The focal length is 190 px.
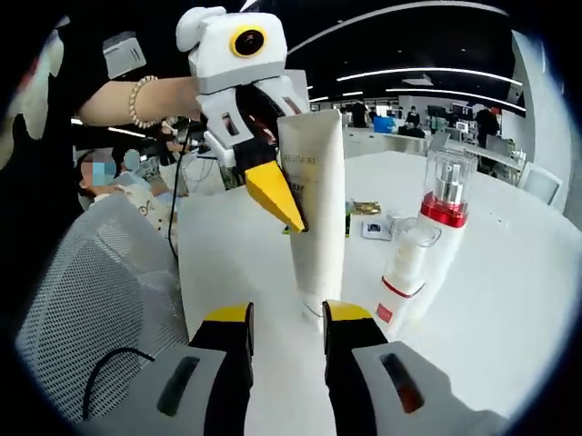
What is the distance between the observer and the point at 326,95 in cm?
483.8

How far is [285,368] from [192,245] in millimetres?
293

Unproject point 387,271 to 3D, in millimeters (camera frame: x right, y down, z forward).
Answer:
(66, 35, 112)

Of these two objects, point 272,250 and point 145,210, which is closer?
point 272,250

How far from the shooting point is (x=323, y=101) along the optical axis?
495.7 centimetres

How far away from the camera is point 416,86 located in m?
3.870

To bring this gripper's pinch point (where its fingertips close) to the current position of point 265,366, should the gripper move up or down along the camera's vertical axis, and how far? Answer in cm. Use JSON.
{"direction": "down", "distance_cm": 8.1}

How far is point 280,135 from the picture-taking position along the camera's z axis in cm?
11.6

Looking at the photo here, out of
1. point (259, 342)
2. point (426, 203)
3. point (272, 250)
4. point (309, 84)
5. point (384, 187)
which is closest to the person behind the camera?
point (426, 203)

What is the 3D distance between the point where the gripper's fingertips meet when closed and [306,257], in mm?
29

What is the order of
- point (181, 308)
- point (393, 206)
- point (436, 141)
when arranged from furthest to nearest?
1. point (436, 141)
2. point (393, 206)
3. point (181, 308)

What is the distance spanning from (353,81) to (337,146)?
6.254 m

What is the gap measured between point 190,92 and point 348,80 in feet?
20.304

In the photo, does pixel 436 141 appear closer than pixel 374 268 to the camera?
No

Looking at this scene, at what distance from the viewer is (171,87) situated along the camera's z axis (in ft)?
0.478

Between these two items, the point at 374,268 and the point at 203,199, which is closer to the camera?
the point at 374,268

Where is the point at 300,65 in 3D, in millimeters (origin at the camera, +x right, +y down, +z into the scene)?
(319, -3926, 3774)

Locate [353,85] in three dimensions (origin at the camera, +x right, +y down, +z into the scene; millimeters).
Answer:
(1950, -3987, 4509)

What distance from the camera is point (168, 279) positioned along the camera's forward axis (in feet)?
0.889

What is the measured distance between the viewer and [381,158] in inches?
32.43

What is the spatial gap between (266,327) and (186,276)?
16.3 cm

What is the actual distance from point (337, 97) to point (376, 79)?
1.437 meters

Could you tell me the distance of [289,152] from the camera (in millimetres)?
114

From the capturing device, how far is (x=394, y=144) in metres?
2.306

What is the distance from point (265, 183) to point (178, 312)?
228mm

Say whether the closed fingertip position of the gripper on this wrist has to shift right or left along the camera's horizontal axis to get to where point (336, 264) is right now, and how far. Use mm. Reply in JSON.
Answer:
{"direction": "right", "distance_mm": 22}

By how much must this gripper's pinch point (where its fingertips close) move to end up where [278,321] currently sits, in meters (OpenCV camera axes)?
(-0.021, 0.055, 0.058)
